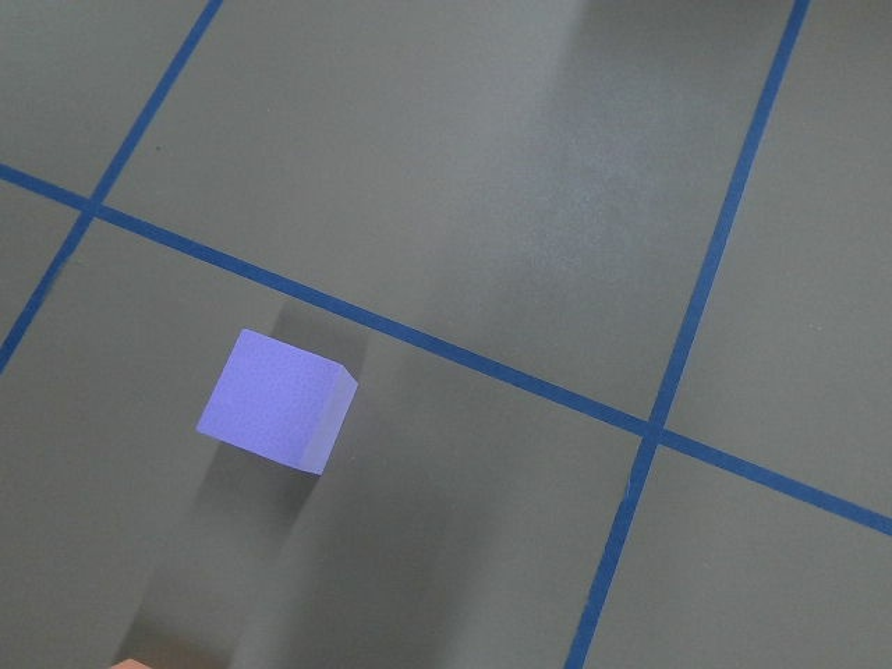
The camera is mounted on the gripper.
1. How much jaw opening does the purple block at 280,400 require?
The purple block at 280,400: about 8 cm.
